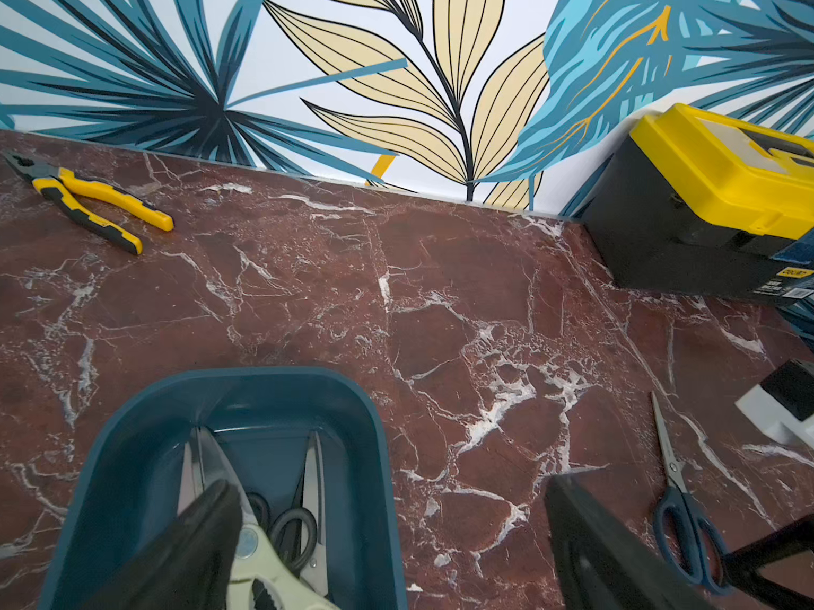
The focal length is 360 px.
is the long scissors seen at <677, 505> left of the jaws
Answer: no
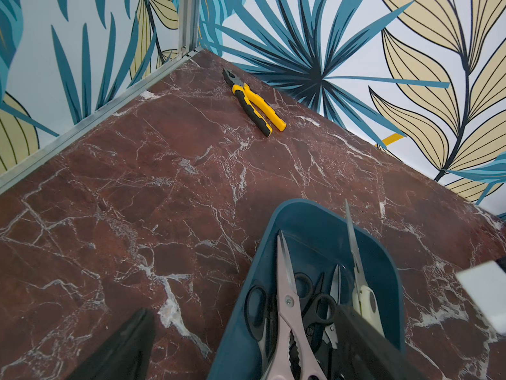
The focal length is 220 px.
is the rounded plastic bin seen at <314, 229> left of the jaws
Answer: no
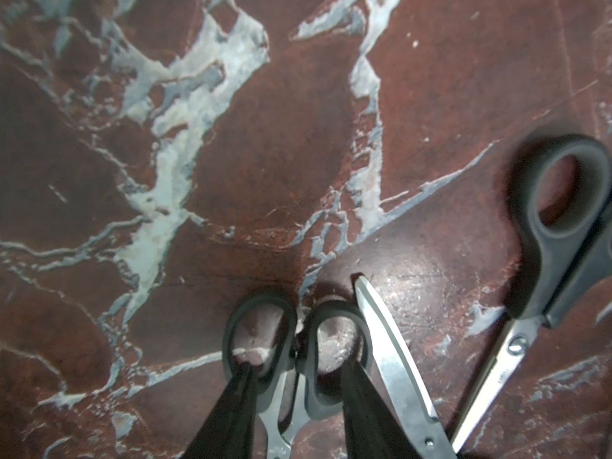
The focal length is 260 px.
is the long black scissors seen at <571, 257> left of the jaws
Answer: no
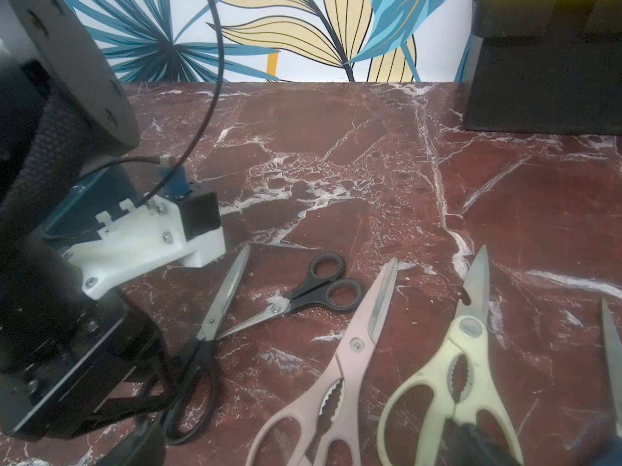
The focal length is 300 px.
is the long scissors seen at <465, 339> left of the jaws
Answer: no
